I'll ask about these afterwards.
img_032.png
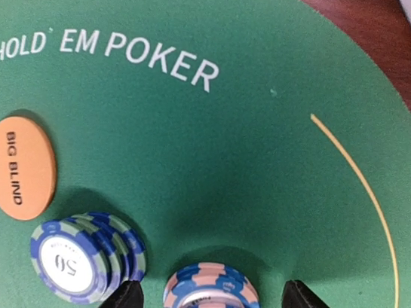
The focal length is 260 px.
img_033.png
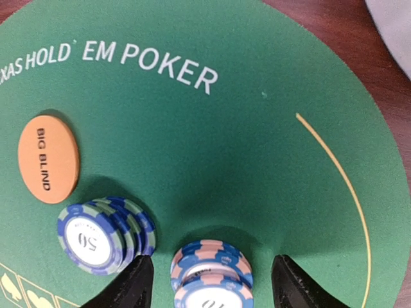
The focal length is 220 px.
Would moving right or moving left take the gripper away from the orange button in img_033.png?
Right.
